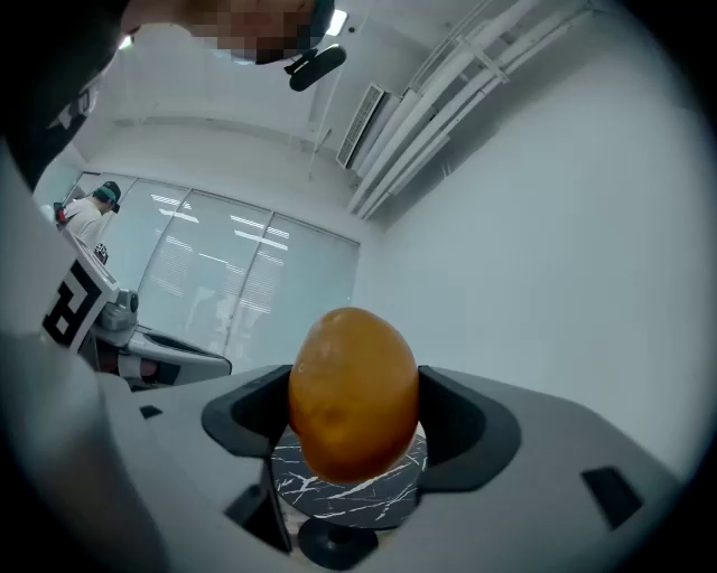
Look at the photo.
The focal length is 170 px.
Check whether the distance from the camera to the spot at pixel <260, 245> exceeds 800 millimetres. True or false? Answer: true
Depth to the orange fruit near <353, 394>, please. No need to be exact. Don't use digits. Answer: seventy millimetres
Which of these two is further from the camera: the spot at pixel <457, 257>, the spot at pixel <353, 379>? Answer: the spot at pixel <457, 257>
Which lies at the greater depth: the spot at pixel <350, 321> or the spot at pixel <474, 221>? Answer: the spot at pixel <474, 221>
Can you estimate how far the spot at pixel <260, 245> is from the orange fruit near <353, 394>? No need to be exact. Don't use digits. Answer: one thousand eight hundred seventy-three millimetres
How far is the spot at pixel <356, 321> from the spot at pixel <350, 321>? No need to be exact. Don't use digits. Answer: four millimetres
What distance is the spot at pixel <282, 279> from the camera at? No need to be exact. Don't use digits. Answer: one thousand six hundred ten millimetres
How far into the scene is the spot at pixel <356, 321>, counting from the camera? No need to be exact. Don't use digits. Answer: ninety-five millimetres
